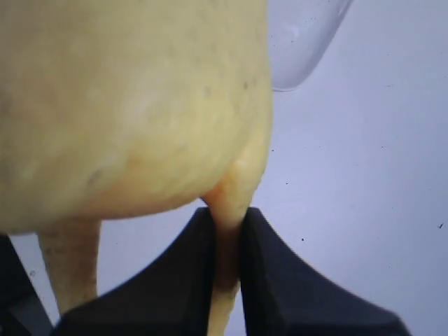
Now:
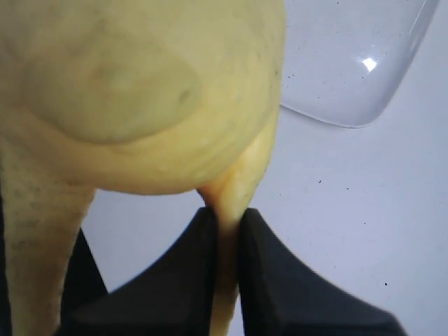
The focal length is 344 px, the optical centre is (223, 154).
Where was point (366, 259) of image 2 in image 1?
[287, 217]
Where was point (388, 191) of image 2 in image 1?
[310, 154]
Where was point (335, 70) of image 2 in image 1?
[267, 32]
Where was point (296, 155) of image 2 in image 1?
hidden
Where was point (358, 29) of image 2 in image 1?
out of view
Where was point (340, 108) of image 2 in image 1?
[270, 72]
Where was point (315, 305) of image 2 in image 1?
on the gripper
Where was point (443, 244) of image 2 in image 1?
[355, 202]
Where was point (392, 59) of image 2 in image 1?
[320, 25]
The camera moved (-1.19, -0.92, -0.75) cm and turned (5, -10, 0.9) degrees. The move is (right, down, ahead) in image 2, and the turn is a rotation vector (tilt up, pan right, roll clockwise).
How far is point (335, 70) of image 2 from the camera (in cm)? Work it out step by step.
In image 1: (267, 32)
Lens distortion: small
Without the rotation = (267, 32) rotated by (-5, 10, -0.9) degrees = (326, 60)
Disparity in y = 60 - 70 = -10 px
Pixels from centre = 60 - 154 = -94 px
Depth = (focal length * move down - pixels from centre * move ahead) / disparity = (344 * (-0.92) - (-94) * (-0.75)) / (-10) = (-316.48 - 70.5) / (-10) = -386.98 / (-10) = 38.7 cm
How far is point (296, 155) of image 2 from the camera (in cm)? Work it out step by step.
In image 1: hidden, so can't triangulate
Depth ~ 37.3 cm
